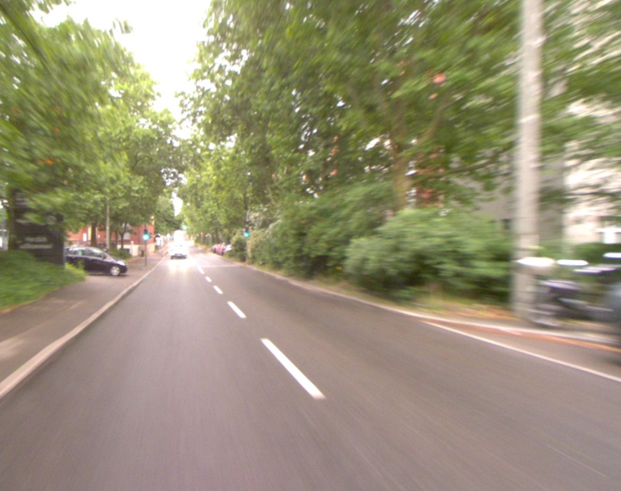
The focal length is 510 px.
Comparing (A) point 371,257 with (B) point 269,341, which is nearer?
(B) point 269,341

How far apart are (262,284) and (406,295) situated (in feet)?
33.1

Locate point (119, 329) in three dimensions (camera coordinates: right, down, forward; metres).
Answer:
(-3.95, 1.74, 9.89)

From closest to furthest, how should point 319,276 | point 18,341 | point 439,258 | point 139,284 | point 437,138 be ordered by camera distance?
point 18,341 < point 439,258 < point 437,138 < point 319,276 < point 139,284

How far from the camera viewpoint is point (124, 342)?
8.56 meters

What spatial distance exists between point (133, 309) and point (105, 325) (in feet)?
8.91

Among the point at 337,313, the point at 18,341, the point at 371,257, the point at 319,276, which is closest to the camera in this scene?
the point at 18,341

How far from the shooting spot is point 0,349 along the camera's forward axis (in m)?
7.03

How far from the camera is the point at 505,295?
1189 cm

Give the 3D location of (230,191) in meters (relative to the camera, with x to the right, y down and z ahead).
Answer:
(-8.29, -5.37, 50.47)

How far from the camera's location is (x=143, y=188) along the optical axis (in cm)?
3338

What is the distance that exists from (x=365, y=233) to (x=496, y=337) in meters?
7.44

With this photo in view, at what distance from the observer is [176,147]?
113ft

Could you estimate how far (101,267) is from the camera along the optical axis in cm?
2505

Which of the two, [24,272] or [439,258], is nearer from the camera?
[439,258]

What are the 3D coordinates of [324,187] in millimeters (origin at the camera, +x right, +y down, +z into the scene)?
(362, -2739, 24991)

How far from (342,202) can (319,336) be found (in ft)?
34.9

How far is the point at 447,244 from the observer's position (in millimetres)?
12014

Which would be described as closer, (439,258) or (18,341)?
(18,341)

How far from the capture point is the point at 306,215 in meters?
18.3

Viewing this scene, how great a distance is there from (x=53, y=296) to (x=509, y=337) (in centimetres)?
1211

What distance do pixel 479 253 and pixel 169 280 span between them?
16.0 meters

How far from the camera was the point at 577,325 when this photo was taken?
9.92 m
